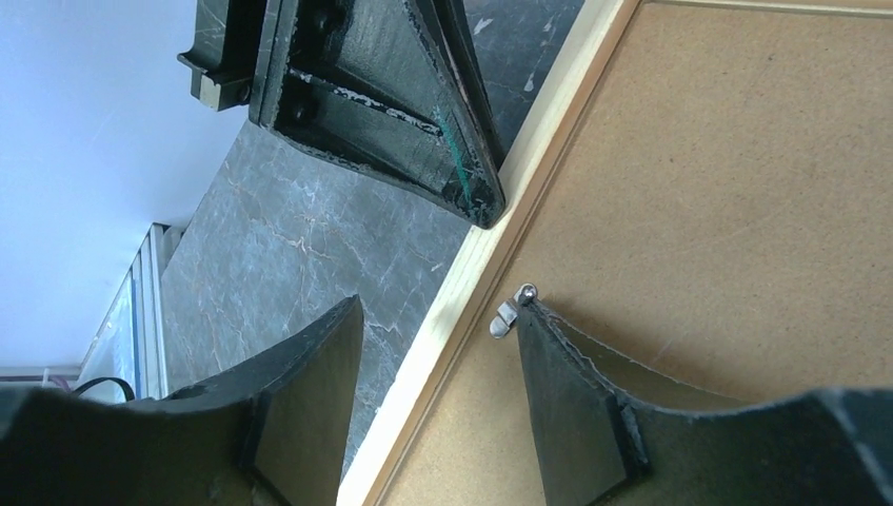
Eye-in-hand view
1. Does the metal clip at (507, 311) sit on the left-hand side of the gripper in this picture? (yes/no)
No
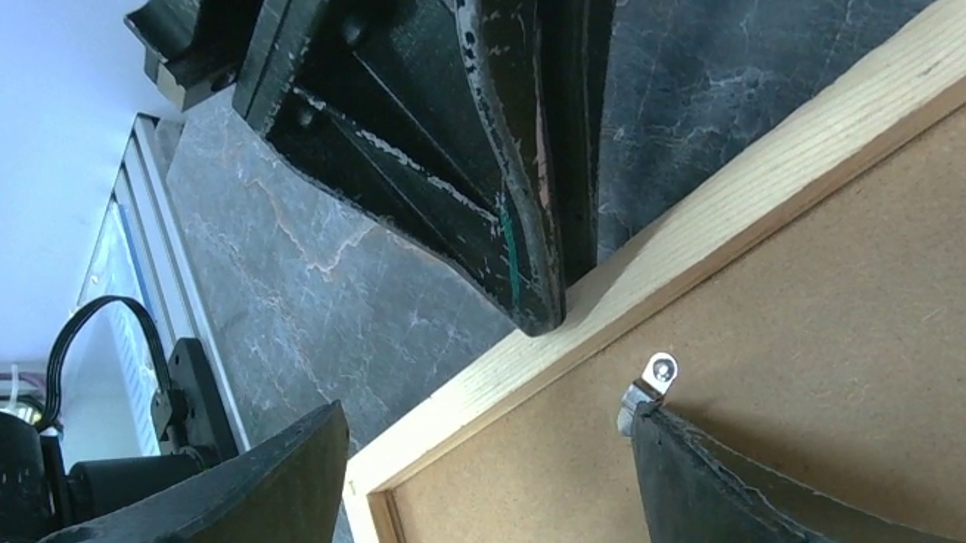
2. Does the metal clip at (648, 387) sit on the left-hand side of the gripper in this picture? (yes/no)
No
